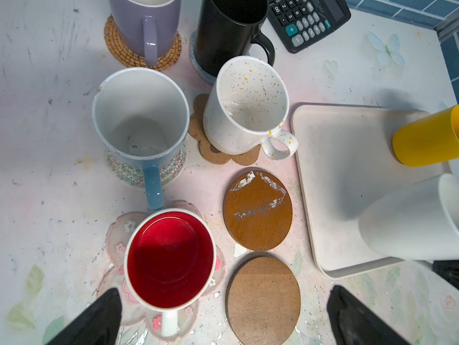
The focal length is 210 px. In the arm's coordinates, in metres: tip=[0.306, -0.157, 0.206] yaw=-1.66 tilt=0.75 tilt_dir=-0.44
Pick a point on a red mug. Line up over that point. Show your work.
Red mug: pixel (169, 258)
Going straight down, the gripper lands at: (175, 250)
Gap right in the picture: about -0.007 m
Gap up in the picture: about -0.009 m
Picture right, in the arm's axes = (cos(yaw), sin(yaw)) = (cos(-1.66), sin(-1.66)) = (-0.089, -0.996)
Picture up, in the arm's axes = (-sin(yaw), cos(yaw)) = (0.996, -0.089)
Move = gap right * picture right + gap up * picture up = -0.007 * (-0.089, -0.996) + (-0.009) * (0.996, -0.089) = (-0.008, 0.008) m
Goal = tip + move = (0.306, -0.157) + (-0.008, 0.008) = (0.298, -0.149) m
Length of the move = sqrt((-0.008)^2 + 0.008^2) = 0.011 m
Lined up before moving (within 0.02 m)? 0.011 < 0.02, so yes
